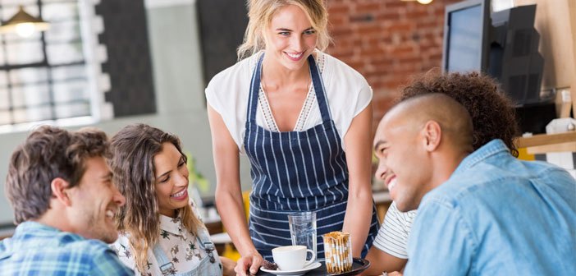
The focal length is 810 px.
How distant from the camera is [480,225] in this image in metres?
1.23

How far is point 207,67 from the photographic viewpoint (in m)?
7.08

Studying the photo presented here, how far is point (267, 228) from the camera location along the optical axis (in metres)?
2.29

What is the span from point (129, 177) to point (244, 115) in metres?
0.37

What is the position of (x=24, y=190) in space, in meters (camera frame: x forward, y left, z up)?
(1.38, 0.45, -0.09)

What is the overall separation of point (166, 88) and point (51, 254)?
19.2ft

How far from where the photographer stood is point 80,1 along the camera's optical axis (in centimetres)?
721

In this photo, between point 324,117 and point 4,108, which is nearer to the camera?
point 324,117

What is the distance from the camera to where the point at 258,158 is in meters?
2.29

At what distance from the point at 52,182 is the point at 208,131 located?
5720 mm

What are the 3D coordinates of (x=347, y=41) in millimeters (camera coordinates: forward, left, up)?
(6508, -475, 771)

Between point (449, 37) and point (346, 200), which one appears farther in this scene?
point (449, 37)

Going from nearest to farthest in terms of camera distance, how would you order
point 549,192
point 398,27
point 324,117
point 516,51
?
1. point 549,192
2. point 324,117
3. point 516,51
4. point 398,27

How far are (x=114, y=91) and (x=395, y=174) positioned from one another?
5.94 meters

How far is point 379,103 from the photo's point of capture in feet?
21.7

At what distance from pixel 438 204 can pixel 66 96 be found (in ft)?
21.1

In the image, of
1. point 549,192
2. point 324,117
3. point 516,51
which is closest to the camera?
point 549,192

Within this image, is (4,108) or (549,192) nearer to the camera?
(549,192)

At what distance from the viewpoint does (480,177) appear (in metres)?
1.29

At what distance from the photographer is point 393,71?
261 inches

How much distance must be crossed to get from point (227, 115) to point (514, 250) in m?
1.18

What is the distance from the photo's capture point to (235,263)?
2338 millimetres

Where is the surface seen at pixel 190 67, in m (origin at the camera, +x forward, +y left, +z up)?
(7.07, 0.84, 0.61)
